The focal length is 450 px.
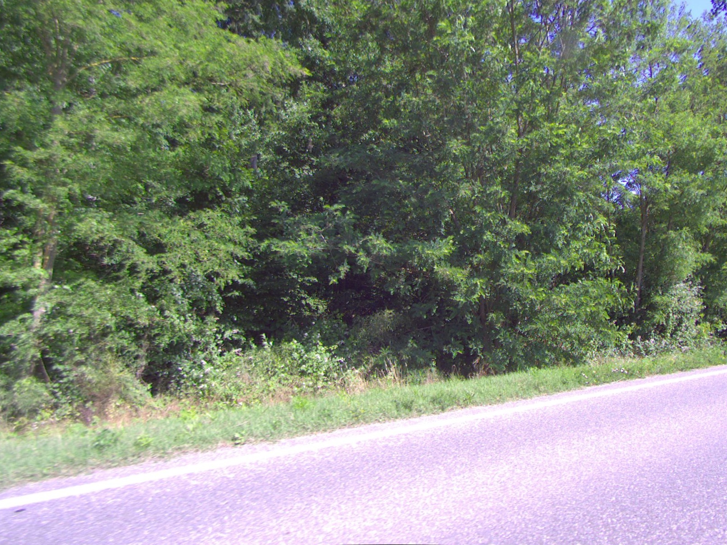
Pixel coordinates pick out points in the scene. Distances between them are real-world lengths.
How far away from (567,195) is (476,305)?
11.2 ft

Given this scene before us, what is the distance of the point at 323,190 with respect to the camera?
14.2m

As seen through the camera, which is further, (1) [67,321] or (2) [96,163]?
(2) [96,163]

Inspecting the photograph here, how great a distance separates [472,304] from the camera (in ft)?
33.0

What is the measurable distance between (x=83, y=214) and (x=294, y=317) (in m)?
6.53

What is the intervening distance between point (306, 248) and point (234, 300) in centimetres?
355

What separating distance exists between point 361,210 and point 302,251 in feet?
12.2

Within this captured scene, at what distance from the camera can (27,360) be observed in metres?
7.81

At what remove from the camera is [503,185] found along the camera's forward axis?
977cm

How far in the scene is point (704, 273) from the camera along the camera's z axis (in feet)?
49.5

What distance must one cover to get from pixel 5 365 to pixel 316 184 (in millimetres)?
8137

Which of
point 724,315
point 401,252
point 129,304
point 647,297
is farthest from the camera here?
point 724,315

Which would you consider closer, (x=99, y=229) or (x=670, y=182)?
(x=99, y=229)

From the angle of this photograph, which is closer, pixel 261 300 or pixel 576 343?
pixel 576 343

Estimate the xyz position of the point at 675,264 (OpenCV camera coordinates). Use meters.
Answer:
(9.09, -0.24, 12.44)

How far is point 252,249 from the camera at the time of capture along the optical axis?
10.8m

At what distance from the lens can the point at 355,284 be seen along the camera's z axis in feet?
59.6

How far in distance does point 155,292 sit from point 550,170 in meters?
8.57

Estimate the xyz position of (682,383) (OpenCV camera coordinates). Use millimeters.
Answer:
(4824, 1605, 6431)

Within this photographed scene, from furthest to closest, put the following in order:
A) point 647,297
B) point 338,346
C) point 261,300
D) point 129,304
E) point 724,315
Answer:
point 724,315 → point 647,297 → point 261,300 → point 338,346 → point 129,304

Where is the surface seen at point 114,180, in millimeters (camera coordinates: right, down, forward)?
(-4011, -1420, 7556)

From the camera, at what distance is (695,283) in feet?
47.5

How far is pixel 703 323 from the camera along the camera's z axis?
539 inches
